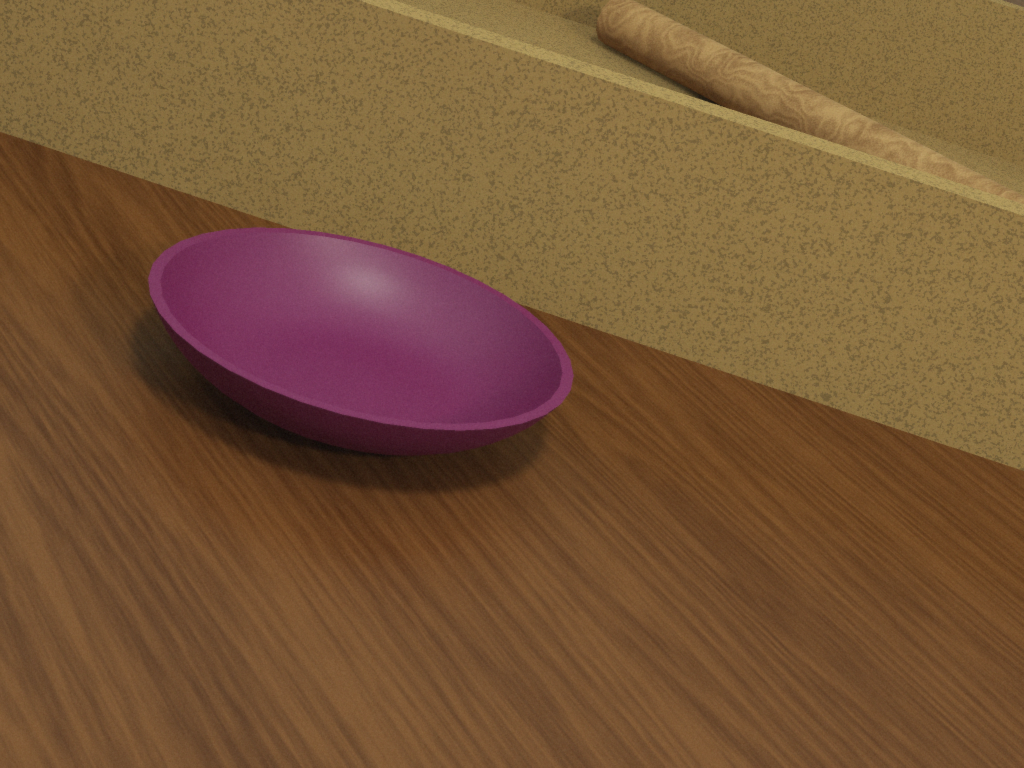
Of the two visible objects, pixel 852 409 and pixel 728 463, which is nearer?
pixel 728 463

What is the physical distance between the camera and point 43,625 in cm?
33.6

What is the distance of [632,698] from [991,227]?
0.214 meters

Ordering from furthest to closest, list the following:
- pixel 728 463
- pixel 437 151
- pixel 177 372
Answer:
pixel 437 151
pixel 728 463
pixel 177 372

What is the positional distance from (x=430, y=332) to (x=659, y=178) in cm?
9.0

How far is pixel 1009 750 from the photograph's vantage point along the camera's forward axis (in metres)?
0.393

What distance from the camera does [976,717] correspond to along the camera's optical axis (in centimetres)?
40.1

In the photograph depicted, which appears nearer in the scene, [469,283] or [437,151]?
[469,283]

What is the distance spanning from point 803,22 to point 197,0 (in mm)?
431

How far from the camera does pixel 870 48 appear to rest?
2.889 ft

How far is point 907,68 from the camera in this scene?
88.1 cm

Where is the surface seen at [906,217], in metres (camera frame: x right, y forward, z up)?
(0.115, 0.517, 0.049)

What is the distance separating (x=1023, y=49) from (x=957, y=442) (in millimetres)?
392

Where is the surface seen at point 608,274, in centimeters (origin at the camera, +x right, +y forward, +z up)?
(2.9, 53.9, 3.3)

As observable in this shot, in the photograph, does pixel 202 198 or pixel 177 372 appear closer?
pixel 177 372

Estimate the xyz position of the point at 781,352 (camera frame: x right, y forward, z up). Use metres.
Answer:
(0.082, 0.539, 0.010)

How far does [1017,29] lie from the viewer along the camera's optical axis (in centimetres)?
86.5

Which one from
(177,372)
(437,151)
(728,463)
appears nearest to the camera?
(177,372)

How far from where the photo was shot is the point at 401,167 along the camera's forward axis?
21.17 inches

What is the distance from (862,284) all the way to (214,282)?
192 millimetres

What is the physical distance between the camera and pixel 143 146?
0.550 m

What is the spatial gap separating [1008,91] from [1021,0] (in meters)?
0.591

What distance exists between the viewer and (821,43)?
2.899 ft
